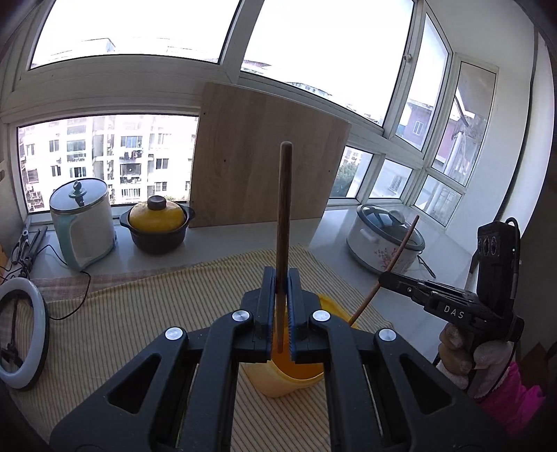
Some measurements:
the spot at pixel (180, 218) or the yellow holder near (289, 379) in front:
The yellow holder near (289, 379).
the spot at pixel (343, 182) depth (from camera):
1082 mm.
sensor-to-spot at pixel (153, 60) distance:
337 mm.
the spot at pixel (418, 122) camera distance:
1183 mm.
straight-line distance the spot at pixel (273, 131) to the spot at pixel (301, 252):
367 mm.
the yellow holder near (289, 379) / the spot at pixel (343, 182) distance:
1024 mm.
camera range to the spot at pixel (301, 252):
632 mm.
